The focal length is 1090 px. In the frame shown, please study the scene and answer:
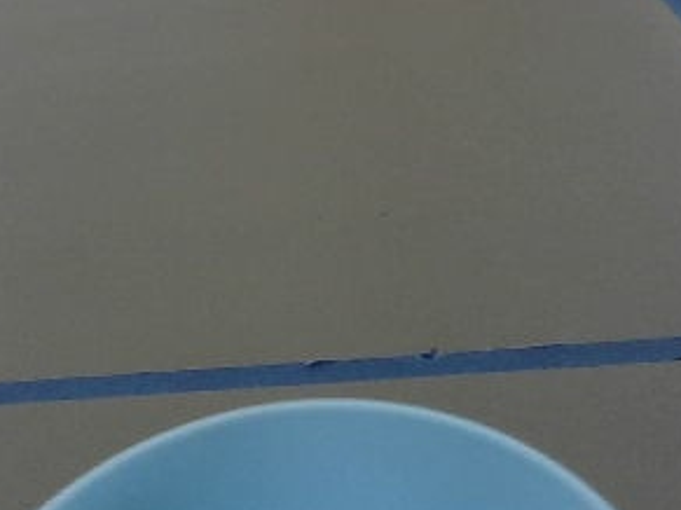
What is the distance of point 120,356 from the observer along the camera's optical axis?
0.993ft

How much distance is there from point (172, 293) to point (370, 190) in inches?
3.33

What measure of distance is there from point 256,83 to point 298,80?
18 mm

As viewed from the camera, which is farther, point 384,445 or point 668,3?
point 668,3

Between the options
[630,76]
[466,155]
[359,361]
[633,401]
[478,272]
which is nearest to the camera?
[633,401]

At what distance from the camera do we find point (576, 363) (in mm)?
284

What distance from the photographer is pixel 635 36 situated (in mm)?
475

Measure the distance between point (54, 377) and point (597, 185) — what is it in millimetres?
186

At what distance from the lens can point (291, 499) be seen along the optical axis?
0.144 metres

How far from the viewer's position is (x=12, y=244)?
1.190 ft

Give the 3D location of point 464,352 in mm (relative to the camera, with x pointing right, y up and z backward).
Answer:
(33, -26, -292)

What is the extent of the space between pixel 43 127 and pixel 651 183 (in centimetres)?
24.0

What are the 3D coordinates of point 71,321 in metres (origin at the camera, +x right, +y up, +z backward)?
(-0.080, -0.020, -0.320)

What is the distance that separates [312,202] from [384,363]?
0.312 feet

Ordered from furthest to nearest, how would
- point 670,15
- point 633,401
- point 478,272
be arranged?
point 670,15, point 478,272, point 633,401

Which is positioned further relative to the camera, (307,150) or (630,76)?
(630,76)

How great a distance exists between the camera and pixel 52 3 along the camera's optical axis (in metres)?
0.584

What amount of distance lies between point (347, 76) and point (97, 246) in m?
0.154

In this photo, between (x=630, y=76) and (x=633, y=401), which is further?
(x=630, y=76)

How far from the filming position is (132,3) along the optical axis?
0.573 metres

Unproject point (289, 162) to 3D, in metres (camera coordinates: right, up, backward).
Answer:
(-0.019, 0.034, -0.398)

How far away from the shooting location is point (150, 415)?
0.279 metres

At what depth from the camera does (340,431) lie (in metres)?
0.140
